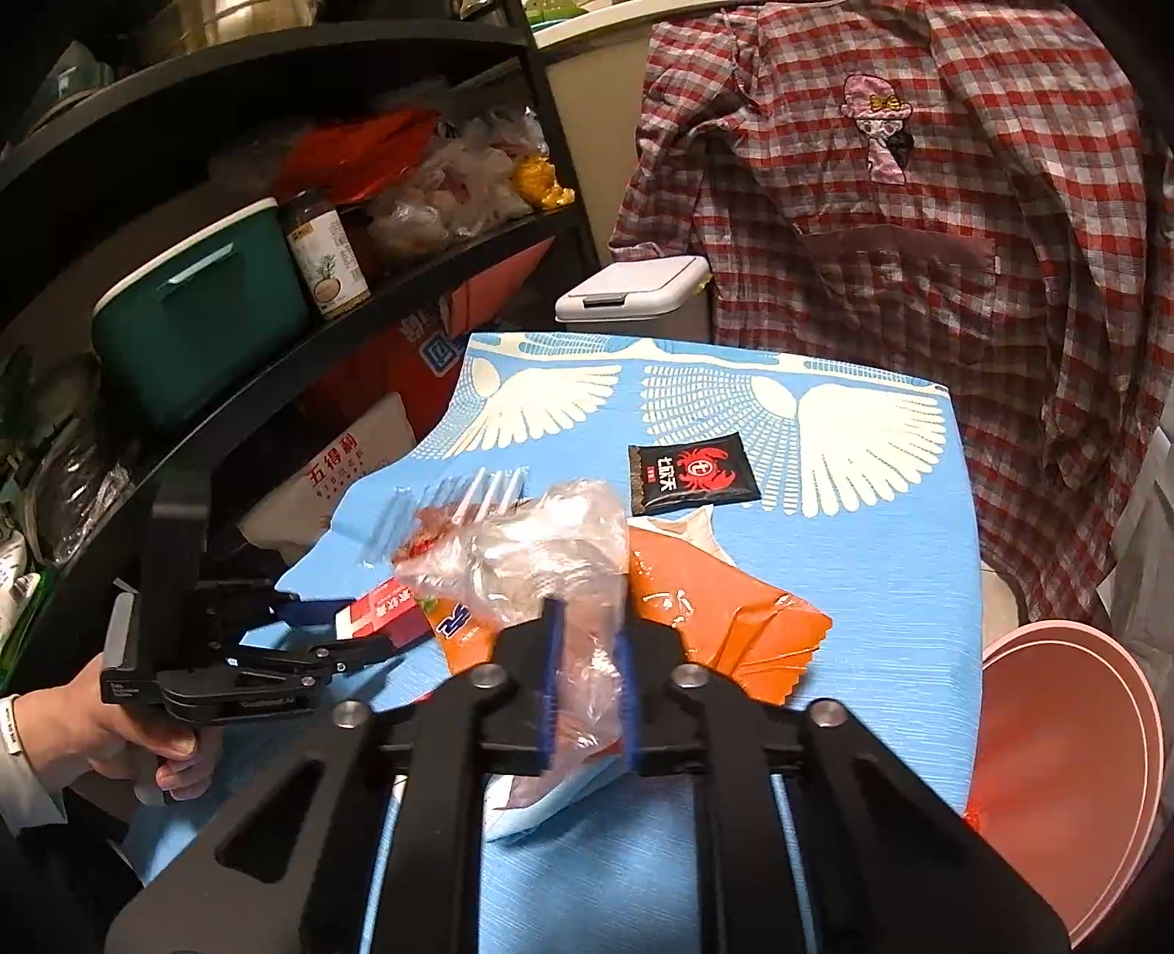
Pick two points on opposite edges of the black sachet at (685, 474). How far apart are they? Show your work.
Real span ~ 8.6 cm
Opposite edges: (631, 482), (750, 466)
Span in the image = sqrt((750 - 631)**2 + (482 - 466)**2) = 120 px
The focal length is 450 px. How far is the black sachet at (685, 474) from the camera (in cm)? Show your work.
Distance = focal length * real span / span in the image = 450 * 8.6 / 120 = 32.2 cm
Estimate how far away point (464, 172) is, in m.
0.617
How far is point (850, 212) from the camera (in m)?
0.450
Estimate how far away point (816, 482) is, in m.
0.276
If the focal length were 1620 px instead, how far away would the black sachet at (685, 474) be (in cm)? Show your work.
Distance = focal length * real span / span in the image = 1620 * 8.6 / 120 = 116.1 cm
